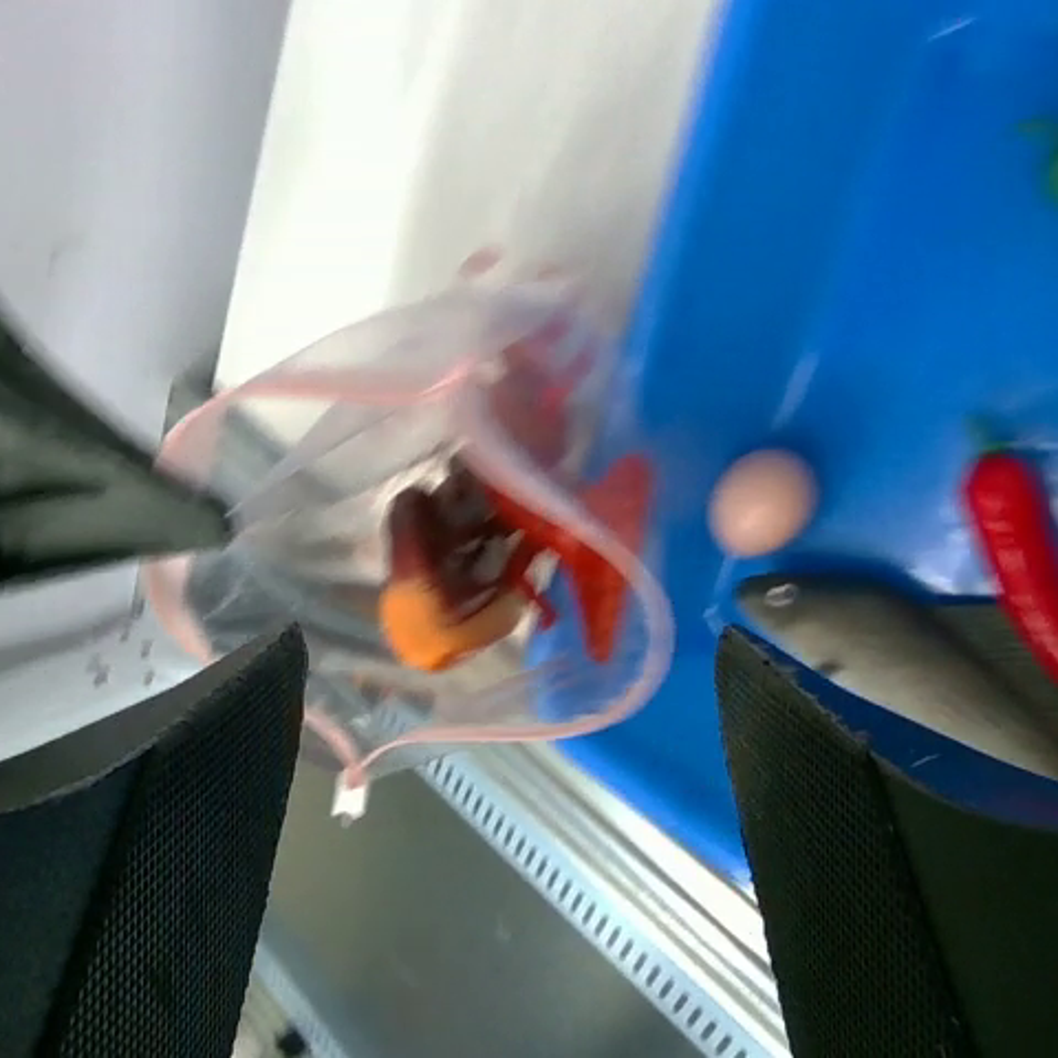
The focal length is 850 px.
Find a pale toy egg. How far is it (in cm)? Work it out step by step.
Position in the image: (763, 497)
Edges: (719, 545), (803, 461)
Size in pixels = √((803 - 719)² + (545 - 461)²) = 119 px
True size ≈ 6.0 cm
Depth = focal length × true size / size in pixels = 850 × 6.0 / 119 = 42.9 cm
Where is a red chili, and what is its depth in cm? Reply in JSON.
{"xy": [1003, 494], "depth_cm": 36.9}
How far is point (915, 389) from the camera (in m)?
0.41
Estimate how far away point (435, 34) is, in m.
0.56
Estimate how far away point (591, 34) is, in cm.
49.5
